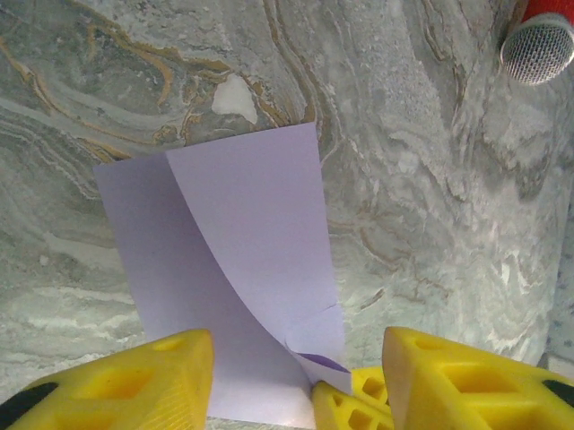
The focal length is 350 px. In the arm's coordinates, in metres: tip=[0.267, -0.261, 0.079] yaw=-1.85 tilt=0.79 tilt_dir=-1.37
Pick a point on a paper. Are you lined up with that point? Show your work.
Paper: at (218, 221)
Spot straight below the gripper: (188, 289)
Offset right in the picture ~ 0.013 m
Offset up in the picture ~ 0.027 m
Picture right, in the arm's axes = (cos(yaw), sin(yaw)) = (cos(-1.85), sin(-1.85)) = (-0.276, -0.961)
Picture up, in the arm's axes = (-sin(yaw), cos(yaw)) = (0.961, -0.276)
Move = offset right * picture right + offset up * picture up = 0.013 * (-0.276, -0.961) + 0.027 * (0.961, -0.276) = (0.022, -0.020) m
Target = tip + move = (0.267, -0.261) + (0.022, -0.020) = (0.289, -0.281) m
Distance to move = sqrt(0.022**2 + (-0.020)**2) = 0.030 m
Lined up (within 0.02 m)? 0.030 >= 0.02, so no
